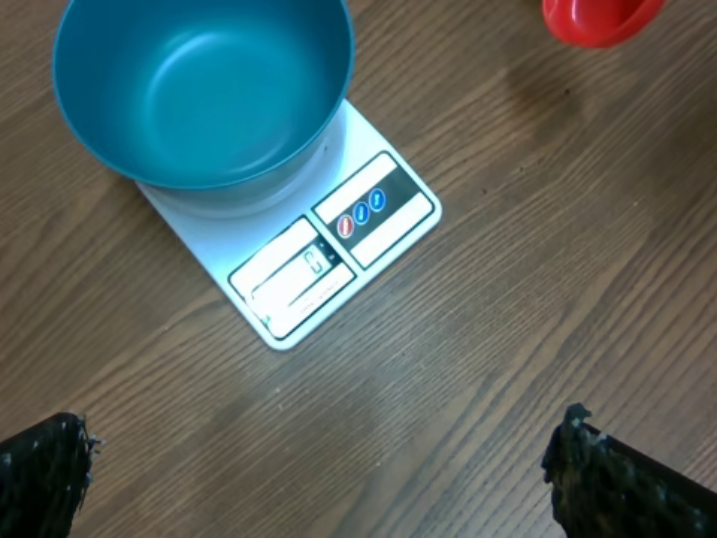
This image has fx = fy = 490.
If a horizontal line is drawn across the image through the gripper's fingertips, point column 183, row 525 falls below it.
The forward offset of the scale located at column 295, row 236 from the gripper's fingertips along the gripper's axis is 23 centimeters.
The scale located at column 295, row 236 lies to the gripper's left.
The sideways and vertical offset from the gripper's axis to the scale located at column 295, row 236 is 2 centimeters to the left and 5 centimeters down.
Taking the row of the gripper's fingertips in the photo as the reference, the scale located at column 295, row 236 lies above it.
